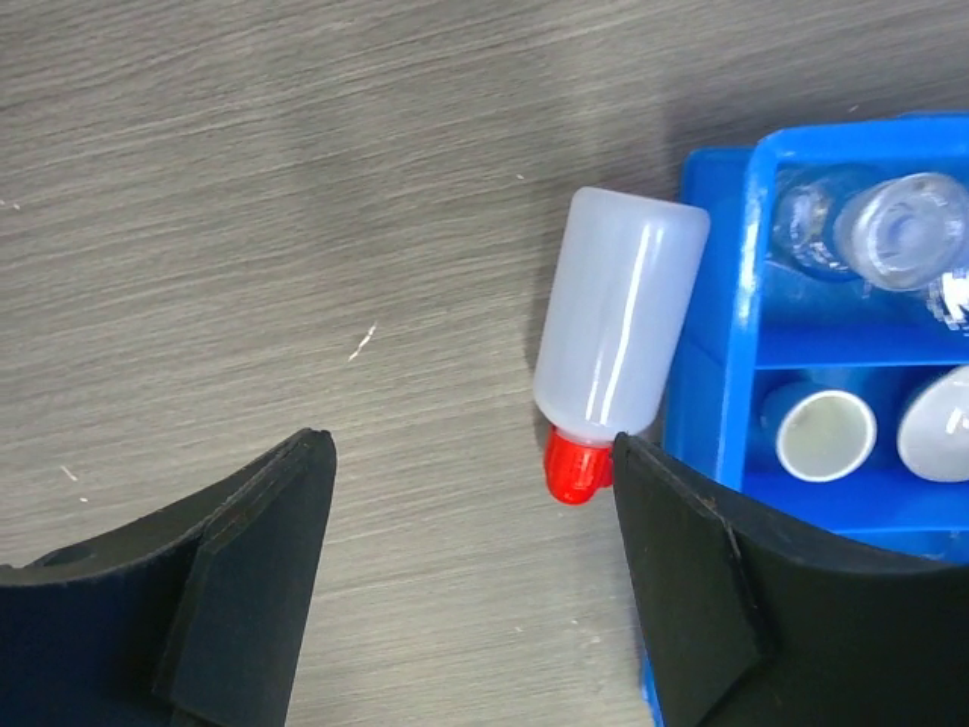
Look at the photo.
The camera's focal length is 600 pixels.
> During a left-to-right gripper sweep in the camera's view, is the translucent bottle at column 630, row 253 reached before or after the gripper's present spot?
After
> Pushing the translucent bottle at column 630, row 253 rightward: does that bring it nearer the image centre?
No
